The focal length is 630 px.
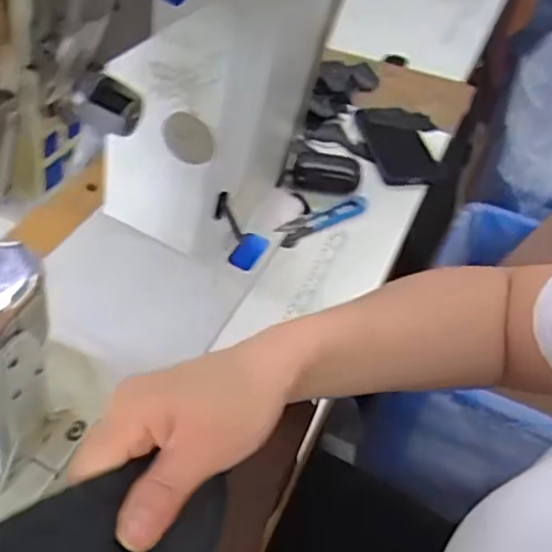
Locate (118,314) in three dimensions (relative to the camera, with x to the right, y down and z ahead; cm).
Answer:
(-14.7, 3.6, 58.4)

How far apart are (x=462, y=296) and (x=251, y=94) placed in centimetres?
25.3

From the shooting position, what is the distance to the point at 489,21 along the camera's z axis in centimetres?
129.8

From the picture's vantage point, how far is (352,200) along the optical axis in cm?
74.8

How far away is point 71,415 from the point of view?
0.480m

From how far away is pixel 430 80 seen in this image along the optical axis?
107.2 centimetres

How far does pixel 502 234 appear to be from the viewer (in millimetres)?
1128

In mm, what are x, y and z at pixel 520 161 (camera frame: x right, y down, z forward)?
(504, -235, 1299)

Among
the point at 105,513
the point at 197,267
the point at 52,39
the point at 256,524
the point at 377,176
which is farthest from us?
the point at 377,176

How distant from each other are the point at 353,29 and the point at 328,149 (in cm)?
34.9

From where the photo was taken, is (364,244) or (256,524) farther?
(364,244)

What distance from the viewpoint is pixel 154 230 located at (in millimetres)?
630

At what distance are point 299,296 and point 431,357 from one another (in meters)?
0.233

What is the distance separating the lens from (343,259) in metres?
0.672

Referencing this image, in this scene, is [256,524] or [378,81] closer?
[256,524]

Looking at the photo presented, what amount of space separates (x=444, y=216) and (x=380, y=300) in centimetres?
45.1

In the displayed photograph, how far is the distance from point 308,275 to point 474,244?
56.8cm

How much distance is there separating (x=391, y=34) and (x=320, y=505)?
2.763 ft

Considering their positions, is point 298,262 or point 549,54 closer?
point 298,262

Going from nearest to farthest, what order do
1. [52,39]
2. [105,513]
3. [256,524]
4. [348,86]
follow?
1. [52,39]
2. [105,513]
3. [256,524]
4. [348,86]

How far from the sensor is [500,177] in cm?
128.7

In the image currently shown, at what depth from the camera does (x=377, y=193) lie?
76.3 cm

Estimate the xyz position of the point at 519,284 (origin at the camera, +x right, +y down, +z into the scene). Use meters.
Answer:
(0.175, 0.006, 0.452)
